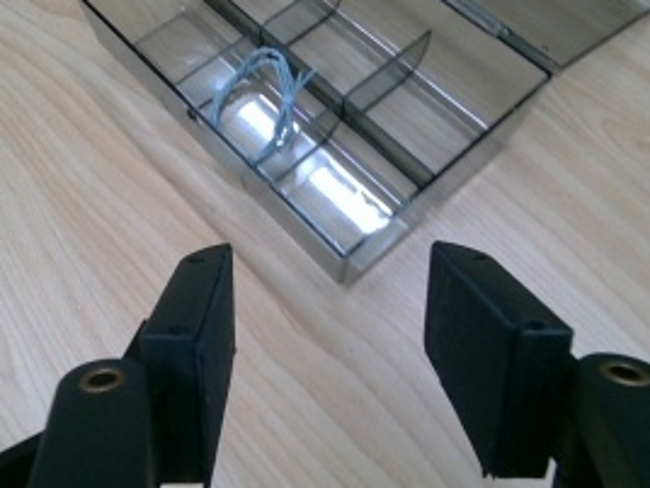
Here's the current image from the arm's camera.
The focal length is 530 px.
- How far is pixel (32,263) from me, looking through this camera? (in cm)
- 23.2 cm
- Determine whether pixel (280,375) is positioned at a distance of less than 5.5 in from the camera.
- No
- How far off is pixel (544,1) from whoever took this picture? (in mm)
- 305 mm
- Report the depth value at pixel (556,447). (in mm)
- 76 mm
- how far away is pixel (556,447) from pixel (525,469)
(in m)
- 0.007 m
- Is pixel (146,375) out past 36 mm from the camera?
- Yes
